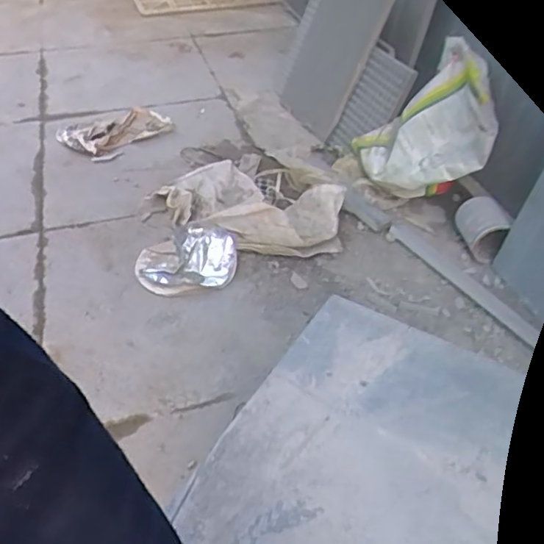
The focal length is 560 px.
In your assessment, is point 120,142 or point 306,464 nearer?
point 306,464

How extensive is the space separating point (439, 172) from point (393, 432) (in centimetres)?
79.7

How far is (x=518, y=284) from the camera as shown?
3.610 feet

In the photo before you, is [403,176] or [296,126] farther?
[296,126]

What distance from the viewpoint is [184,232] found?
4.065ft

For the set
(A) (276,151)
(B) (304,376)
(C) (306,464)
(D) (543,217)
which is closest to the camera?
(C) (306,464)

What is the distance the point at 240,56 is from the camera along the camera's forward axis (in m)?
1.865

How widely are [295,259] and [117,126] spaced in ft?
2.456

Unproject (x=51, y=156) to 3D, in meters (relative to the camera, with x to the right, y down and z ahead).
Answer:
(-0.626, -0.326, 1.592)

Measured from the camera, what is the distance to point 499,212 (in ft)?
3.734

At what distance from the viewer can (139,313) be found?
1.114 m

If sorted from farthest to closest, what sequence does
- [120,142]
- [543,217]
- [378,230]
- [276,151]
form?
[120,142]
[276,151]
[378,230]
[543,217]

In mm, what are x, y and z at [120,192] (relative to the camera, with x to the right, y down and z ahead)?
(-395, -208, 1461)

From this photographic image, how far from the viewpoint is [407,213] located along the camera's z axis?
4.166ft

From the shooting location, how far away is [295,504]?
0.498 m

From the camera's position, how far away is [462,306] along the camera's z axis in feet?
3.503

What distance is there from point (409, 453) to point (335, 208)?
76.4 centimetres

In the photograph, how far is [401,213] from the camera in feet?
4.181

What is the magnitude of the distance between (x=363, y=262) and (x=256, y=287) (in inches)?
9.05

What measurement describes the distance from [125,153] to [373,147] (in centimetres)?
68.6

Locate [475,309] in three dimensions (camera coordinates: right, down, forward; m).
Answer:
(0.384, 0.072, 1.060)

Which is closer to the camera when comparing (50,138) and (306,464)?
(306,464)

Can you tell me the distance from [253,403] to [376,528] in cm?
16.9
